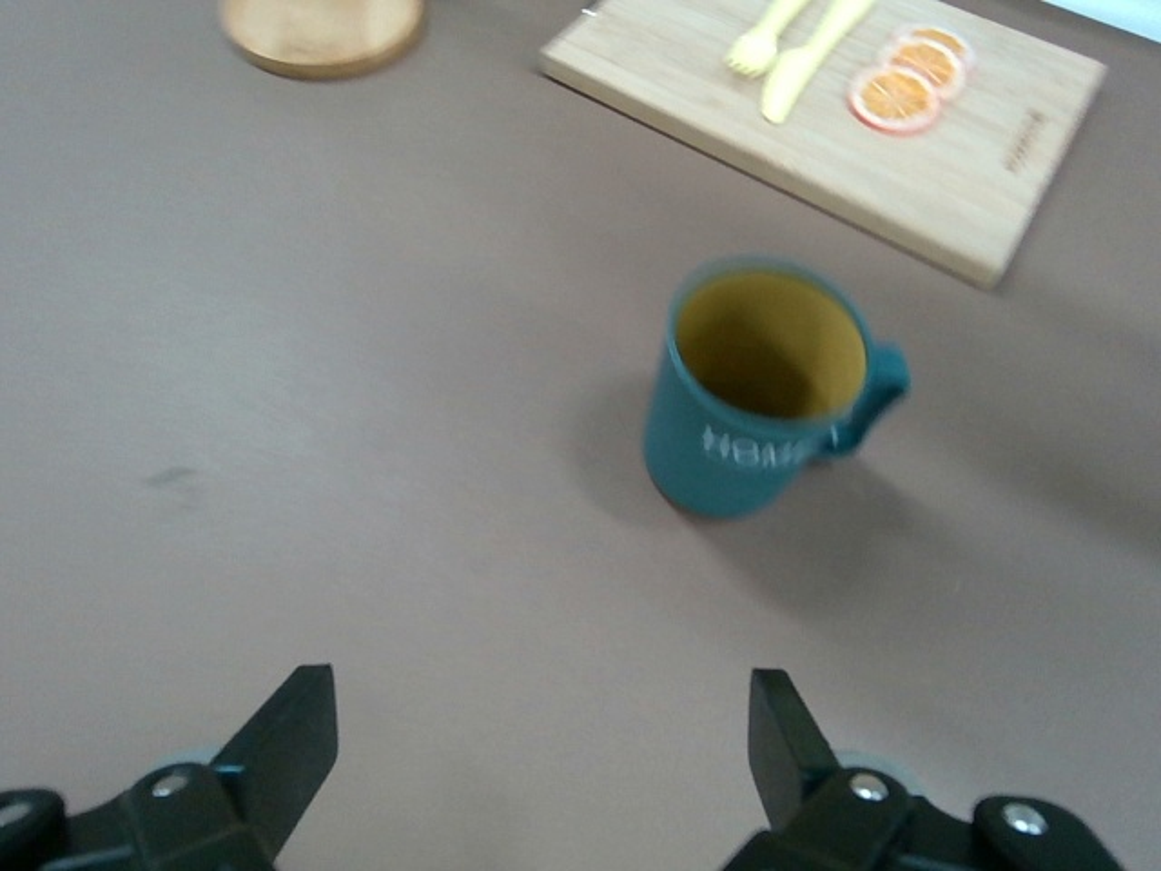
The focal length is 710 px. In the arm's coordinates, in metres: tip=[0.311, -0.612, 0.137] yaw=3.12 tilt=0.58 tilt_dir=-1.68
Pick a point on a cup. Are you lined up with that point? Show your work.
Cup: pixel (760, 391)
Where the gripper would land: (546, 756)
Offset right in the image: about 0.105 m
Offset up in the image: about 0.161 m
Image right, in the arm's axes = (cos(yaw), sin(yaw)) = (cos(3.12), sin(3.12)) = (-1.000, 0.022)
Image up, in the arm's axes = (-sin(yaw), cos(yaw)) = (-0.022, -1.000)
Move = offset right * image right + offset up * image up = 0.105 * (-1.000, 0.022) + 0.161 * (-0.022, -1.000) = (-0.109, -0.159) m
New position = tip + move = (0.311, -0.612) + (-0.109, -0.159) = (0.202, -0.771) m
Length of the move = sqrt((-0.109)^2 + (-0.159)^2) = 0.193 m
Lined up (within 0.02 m)? 0.193 >= 0.02, so no
